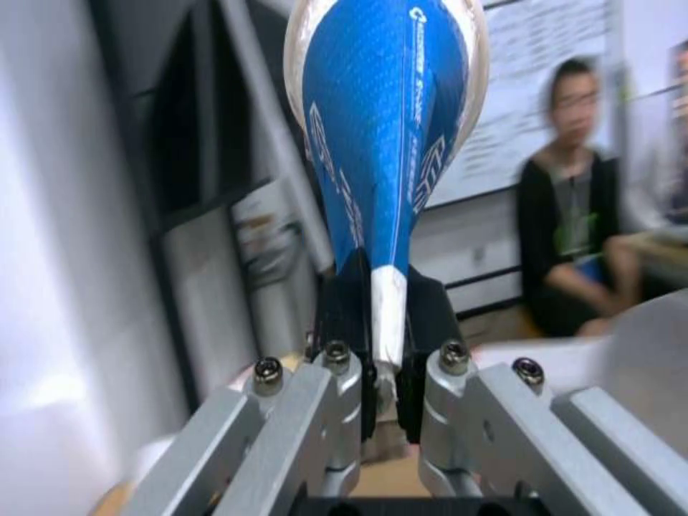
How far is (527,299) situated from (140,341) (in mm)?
1488

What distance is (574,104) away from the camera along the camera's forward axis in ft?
4.338

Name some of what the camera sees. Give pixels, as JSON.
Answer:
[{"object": "cup", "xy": [388, 144]}]

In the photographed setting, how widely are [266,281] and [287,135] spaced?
772 millimetres

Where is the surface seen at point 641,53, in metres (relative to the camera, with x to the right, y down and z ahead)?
(1.892, -1.000, 2.207)

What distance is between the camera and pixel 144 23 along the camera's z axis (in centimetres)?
65.1

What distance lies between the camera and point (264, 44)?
0.952 meters

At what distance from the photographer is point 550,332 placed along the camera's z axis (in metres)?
1.475

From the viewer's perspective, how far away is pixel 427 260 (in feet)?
8.404

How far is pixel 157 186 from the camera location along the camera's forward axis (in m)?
0.695

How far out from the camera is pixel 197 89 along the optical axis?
766 mm

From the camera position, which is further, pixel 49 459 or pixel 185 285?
pixel 185 285

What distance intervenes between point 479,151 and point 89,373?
2.197 metres

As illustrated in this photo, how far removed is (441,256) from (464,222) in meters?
0.245

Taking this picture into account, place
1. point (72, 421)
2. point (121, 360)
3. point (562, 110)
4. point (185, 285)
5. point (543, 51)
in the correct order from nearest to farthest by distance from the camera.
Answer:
1. point (72, 421)
2. point (121, 360)
3. point (185, 285)
4. point (562, 110)
5. point (543, 51)

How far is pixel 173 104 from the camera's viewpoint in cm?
72.0

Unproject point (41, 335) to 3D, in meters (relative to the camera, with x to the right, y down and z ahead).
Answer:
(-0.513, 0.093, 0.584)

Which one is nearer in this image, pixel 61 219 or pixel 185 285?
pixel 61 219
